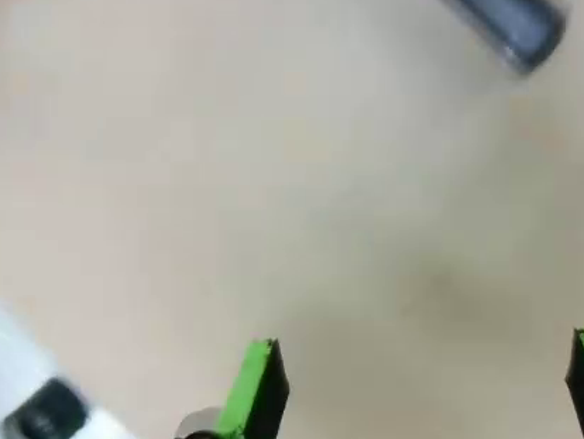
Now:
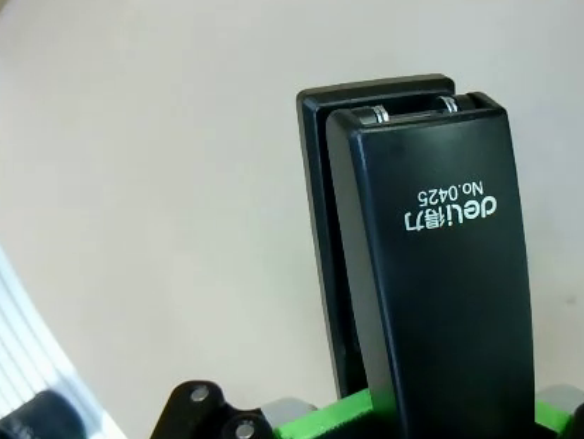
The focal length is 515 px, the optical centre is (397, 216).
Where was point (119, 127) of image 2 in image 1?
[7, 153]
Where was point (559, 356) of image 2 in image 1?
[353, 245]
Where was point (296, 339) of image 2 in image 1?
[154, 275]
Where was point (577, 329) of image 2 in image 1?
[361, 217]
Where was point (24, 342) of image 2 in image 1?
[25, 343]
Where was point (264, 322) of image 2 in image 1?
[130, 267]
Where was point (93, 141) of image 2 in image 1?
out of view
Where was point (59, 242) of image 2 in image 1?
out of view
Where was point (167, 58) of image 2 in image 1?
[21, 93]
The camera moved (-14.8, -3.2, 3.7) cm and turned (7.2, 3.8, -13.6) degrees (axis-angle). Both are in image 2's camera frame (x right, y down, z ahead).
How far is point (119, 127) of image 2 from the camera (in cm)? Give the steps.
Match in image 1: (7, 153)
Lens distortion: too large to triangulate
Depth: about 27.6 cm
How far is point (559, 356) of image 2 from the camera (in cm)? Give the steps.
Match in image 1: (353, 245)
Lens distortion: too large to triangulate
Depth: about 27.5 cm
